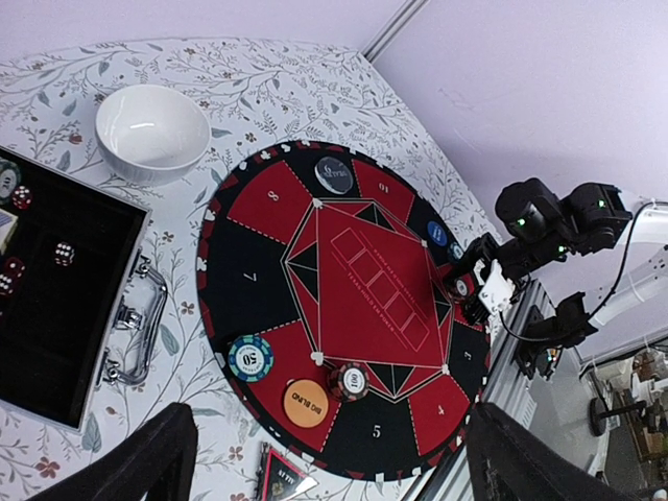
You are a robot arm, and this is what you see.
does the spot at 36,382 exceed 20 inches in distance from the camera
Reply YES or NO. NO
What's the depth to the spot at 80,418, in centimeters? approximately 19.0 centimeters
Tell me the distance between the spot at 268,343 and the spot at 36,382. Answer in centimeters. approximately 21.8 centimeters
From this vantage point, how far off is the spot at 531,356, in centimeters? approximately 59.5 centimeters
